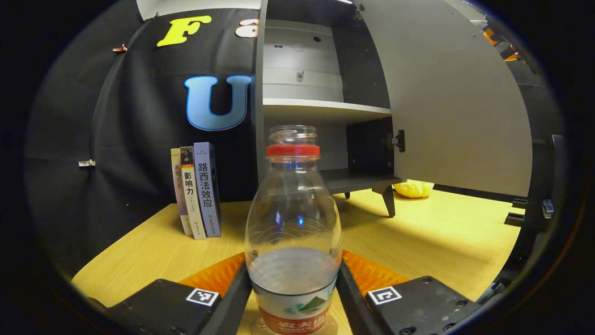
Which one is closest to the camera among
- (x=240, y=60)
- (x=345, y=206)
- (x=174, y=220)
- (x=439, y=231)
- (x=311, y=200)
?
(x=311, y=200)

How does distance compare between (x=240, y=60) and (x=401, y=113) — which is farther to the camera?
(x=240, y=60)

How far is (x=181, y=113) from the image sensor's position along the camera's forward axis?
0.636m

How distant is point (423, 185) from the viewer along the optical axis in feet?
1.951

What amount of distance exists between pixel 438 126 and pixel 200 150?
519 millimetres

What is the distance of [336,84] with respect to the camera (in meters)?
0.674

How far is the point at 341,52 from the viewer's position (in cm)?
62.7

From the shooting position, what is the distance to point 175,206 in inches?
24.08

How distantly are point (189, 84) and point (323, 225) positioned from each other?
0.864 meters

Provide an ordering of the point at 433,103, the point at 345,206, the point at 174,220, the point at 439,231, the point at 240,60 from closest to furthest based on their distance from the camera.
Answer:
1. the point at 433,103
2. the point at 439,231
3. the point at 174,220
4. the point at 345,206
5. the point at 240,60

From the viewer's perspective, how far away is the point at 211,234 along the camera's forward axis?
0.397m

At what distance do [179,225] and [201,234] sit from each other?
5.37 inches

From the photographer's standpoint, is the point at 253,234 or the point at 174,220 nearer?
the point at 253,234

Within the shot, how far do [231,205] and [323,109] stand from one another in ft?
1.807

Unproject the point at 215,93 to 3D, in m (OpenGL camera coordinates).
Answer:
(-0.360, 0.368, -0.678)

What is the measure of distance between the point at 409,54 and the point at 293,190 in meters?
0.491

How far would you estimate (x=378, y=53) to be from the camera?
0.416 m

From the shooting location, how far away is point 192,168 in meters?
0.346

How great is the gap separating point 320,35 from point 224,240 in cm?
99.4

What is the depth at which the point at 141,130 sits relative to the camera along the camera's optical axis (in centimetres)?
56.9

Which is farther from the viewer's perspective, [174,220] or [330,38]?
[330,38]

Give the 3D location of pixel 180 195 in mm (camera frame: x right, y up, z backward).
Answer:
(-280, -79, -366)

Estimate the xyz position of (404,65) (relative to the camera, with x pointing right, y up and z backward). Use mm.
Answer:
(280, 296, -336)
